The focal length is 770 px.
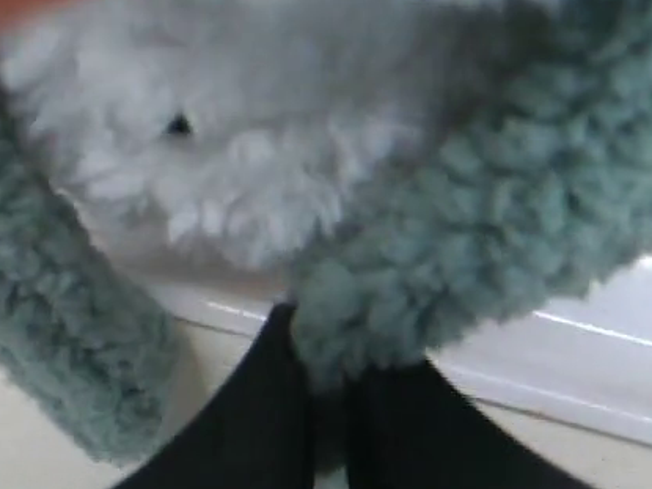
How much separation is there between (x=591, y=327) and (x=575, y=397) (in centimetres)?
1.6

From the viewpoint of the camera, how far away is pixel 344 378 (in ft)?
0.329

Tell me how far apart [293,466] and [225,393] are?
0.043ft

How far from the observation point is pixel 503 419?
17.5 cm

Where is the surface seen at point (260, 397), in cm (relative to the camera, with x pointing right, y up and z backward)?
(-0.7, -1.7, -8.8)

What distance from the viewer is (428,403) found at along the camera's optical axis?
8.7 centimetres

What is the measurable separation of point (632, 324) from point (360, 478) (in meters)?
0.099

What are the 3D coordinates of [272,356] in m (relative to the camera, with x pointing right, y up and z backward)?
(-0.007, -0.014, -0.098)

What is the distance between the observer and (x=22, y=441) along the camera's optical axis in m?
0.178

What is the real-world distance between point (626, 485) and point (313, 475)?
0.302 feet

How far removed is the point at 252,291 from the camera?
174mm

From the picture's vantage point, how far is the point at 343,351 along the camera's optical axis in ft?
0.325

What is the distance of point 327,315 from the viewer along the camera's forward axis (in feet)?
0.329

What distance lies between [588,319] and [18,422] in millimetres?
130

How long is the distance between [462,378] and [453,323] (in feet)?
0.269

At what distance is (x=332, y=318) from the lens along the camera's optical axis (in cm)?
10.0

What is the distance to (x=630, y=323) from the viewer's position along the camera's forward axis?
0.178m

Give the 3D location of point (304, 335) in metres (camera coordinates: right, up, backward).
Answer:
(-0.003, -0.012, -0.102)
